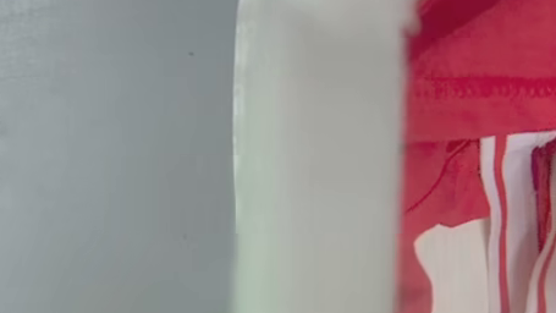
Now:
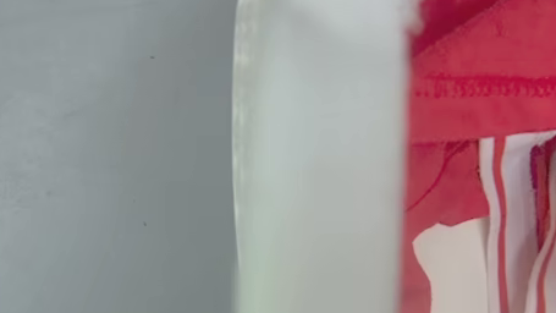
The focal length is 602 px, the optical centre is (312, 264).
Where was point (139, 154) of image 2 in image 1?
[169, 166]
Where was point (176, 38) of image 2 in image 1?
[213, 34]
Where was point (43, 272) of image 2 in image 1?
[63, 291]
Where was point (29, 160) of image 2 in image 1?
[46, 174]
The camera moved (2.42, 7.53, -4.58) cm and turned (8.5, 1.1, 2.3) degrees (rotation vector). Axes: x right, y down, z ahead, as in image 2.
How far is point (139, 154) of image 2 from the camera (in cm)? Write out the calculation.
Same point in image 1: (169, 166)
Lens distortion: small
Corrected for the turn = (169, 166) rotated by (-8.5, -1.1, -2.3) degrees = (157, 262)
Parallax in y = 262 - 154 = 108 px
Pixels from centre = 262 - 264 = -2 px
Depth = (focal length * move down - pixels from centre * move ahead) / parallax = (602 * 7.53 - (-2) * (-4.58)) / 108 = (4533.06 - 9.16) / 108 = 4523.9 / 108 = 41.9 cm
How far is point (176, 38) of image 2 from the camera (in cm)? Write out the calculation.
Same point in image 1: (213, 34)
Lens distortion: small
Corrected for the turn = (213, 34) rotated by (-8.5, -1.1, -2.3) degrees = (199, 135)
Parallax in y = 135 - 38 = 97 px
Pixels from centre = 135 - 264 = -129 px
Depth = (focal length * move down - pixels from centre * move ahead) / parallax = (602 * 7.53 - (-129) * (-4.58)) / 97 = (4533.06 - 590.82) / 97 = 3942.24 / 97 = 40.6 cm
